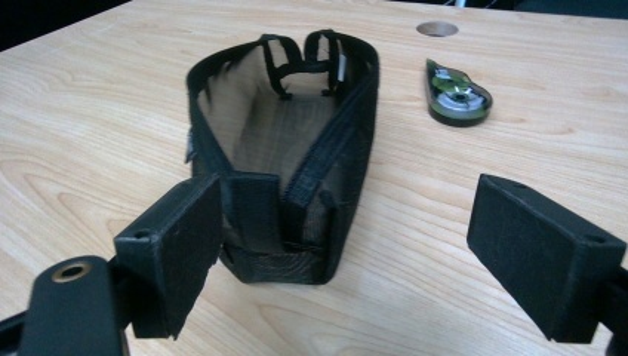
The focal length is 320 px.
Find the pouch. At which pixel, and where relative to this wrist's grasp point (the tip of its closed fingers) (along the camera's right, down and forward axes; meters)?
(288, 140), offset (-0.029, -0.037, 0.148)

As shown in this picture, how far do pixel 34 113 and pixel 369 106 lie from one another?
35.5cm

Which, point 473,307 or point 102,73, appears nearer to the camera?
point 473,307

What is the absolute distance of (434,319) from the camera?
0.157 metres

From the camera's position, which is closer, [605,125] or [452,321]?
[452,321]

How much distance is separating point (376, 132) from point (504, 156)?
0.094m

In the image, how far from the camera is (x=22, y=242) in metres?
0.212

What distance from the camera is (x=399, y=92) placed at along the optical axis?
0.302 meters

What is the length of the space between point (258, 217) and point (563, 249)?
0.289 feet

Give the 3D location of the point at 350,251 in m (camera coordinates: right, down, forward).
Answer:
(0.021, 0.043, 0.188)

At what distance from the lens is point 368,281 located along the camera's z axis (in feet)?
0.571

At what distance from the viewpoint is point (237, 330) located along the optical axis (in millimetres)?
161

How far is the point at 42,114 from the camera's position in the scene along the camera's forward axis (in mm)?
327

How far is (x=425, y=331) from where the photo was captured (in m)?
0.154

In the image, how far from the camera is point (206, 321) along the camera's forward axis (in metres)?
0.166

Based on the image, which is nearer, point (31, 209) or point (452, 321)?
point (452, 321)

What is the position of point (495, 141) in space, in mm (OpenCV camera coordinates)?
(139, -27, 244)

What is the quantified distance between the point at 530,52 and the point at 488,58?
0.047m
